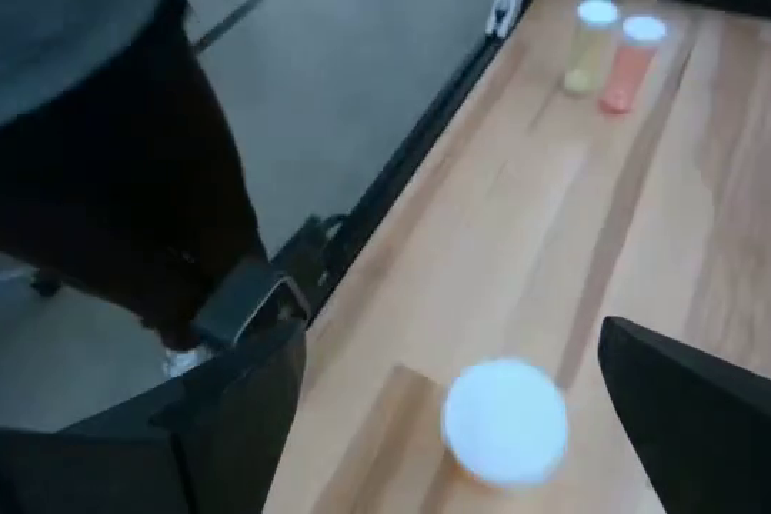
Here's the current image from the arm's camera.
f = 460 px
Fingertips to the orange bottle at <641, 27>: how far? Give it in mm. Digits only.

281

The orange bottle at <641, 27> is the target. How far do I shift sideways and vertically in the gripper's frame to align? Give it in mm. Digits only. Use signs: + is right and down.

(136, -91)

